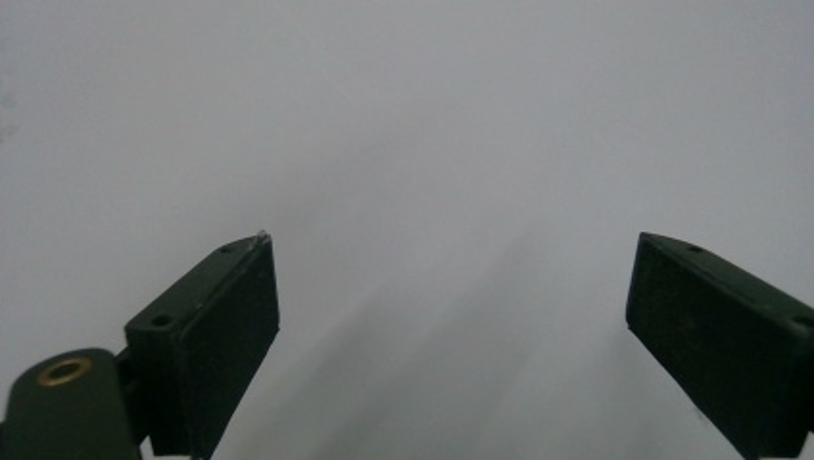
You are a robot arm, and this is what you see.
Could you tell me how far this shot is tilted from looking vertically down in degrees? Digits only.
29
